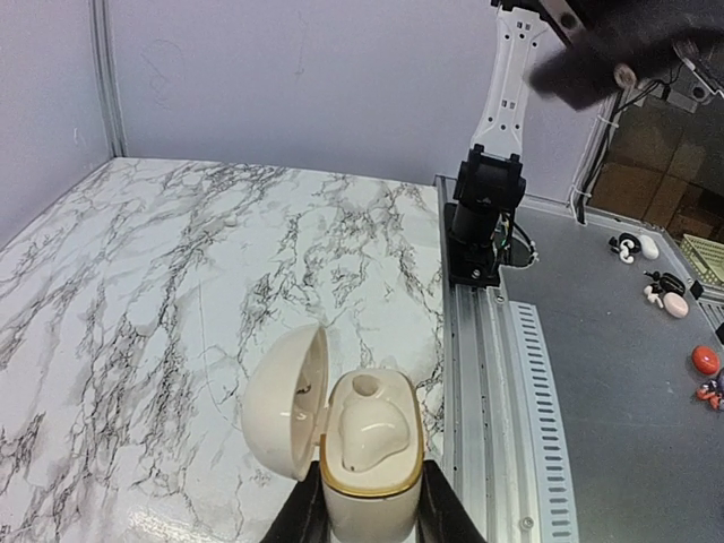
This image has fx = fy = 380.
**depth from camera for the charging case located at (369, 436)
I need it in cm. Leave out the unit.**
7.6

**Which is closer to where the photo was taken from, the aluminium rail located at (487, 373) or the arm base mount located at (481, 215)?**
aluminium rail

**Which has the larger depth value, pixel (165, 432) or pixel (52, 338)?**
pixel (52, 338)

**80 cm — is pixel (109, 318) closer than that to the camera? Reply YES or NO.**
YES

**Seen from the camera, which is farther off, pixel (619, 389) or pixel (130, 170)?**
pixel (130, 170)

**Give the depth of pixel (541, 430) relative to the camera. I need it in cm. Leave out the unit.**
32.6

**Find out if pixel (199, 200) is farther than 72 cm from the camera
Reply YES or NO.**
NO

